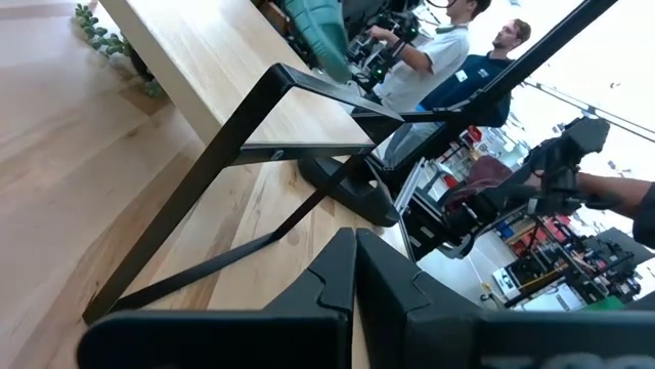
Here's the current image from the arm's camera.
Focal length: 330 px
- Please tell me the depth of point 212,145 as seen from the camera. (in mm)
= 124
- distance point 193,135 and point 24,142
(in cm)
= 15.8
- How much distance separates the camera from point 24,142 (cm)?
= 22.0
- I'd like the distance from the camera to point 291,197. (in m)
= 0.432
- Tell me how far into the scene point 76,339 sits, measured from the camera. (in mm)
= 171
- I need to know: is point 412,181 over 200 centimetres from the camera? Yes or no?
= no
